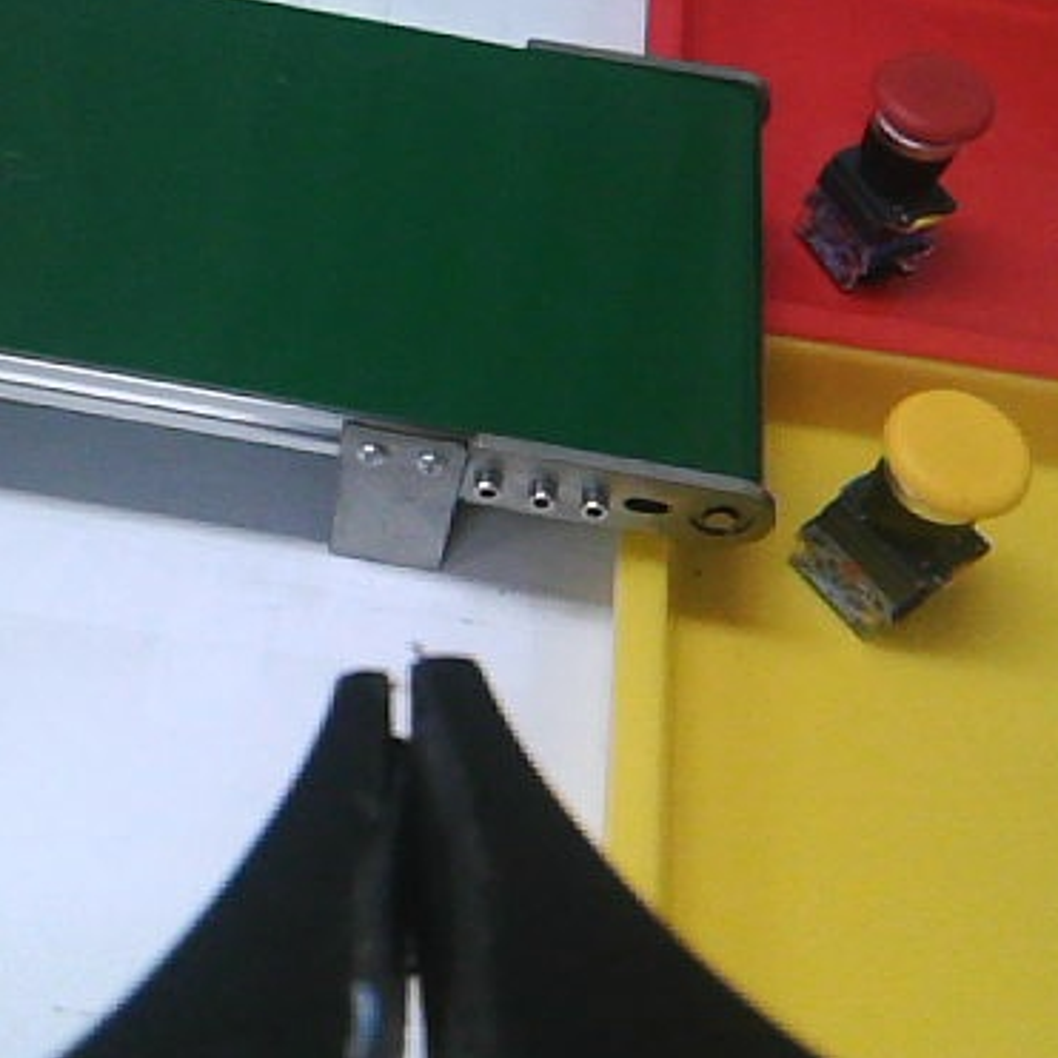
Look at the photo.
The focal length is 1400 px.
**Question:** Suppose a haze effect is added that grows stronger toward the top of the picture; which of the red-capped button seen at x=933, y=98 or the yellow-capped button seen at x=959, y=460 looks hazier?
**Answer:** the red-capped button

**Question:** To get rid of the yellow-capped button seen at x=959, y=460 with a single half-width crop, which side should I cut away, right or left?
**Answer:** right

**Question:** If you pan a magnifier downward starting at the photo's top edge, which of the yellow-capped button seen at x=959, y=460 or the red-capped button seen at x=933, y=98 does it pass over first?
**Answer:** the red-capped button

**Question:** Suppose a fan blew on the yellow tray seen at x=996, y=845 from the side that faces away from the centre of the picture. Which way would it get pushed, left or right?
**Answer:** left

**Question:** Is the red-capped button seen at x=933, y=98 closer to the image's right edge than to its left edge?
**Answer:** yes

